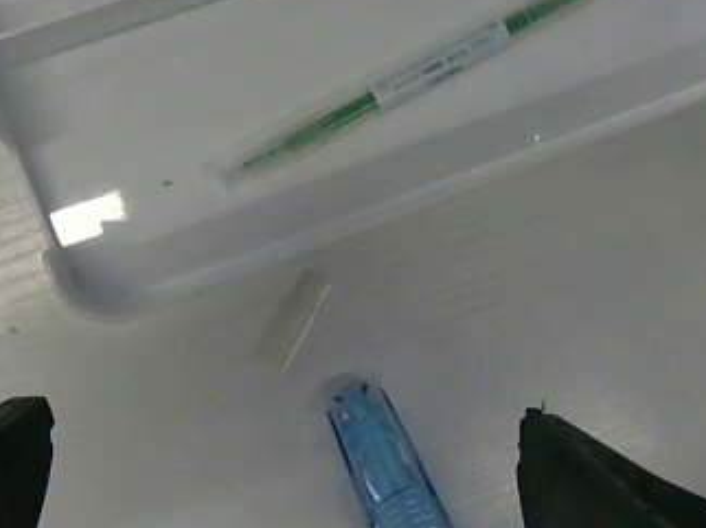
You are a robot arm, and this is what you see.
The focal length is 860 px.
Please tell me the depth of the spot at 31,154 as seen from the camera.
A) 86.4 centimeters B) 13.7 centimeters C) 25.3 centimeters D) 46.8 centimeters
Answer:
C) 25.3 centimeters
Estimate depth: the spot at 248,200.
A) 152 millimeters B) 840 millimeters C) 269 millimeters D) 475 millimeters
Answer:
C) 269 millimeters
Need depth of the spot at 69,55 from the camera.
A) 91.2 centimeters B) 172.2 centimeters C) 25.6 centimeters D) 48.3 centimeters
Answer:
C) 25.6 centimeters
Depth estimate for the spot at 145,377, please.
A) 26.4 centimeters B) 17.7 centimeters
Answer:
A) 26.4 centimeters
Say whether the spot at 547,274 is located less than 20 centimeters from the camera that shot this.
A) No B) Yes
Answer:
A) No
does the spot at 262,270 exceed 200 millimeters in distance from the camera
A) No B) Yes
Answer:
B) Yes
